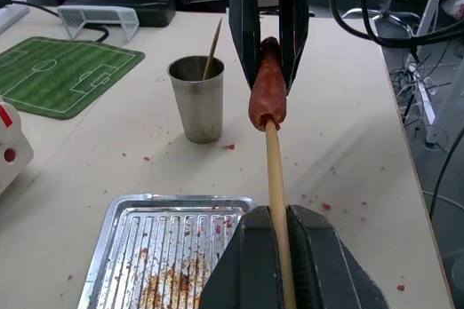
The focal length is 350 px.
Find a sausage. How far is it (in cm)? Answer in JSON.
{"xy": [267, 105], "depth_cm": 13.4}
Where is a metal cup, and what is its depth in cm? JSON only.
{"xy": [197, 97], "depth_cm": 35.6}
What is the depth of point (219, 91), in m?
0.369
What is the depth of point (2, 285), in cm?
27.6
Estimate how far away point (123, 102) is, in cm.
47.2
